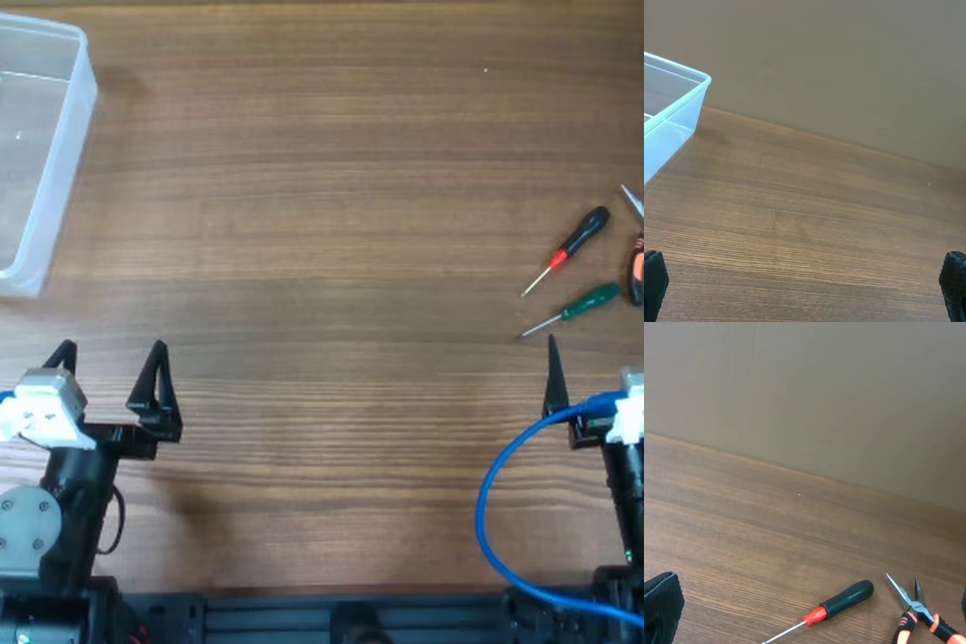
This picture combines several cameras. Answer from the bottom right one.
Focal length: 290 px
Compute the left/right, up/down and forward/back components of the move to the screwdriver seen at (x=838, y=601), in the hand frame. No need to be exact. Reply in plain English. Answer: About 1 inch to the right, 7 inches down and 6 inches forward.
